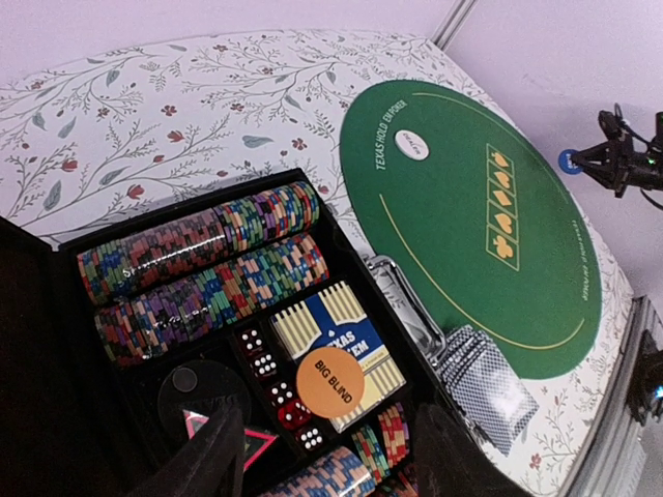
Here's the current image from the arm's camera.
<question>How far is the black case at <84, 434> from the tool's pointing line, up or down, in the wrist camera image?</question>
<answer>That's 2.6 in down, gripper frame.</answer>
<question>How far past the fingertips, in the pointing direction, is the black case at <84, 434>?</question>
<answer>I'd say 0.7 in.</answer>
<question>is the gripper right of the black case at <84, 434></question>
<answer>yes</answer>
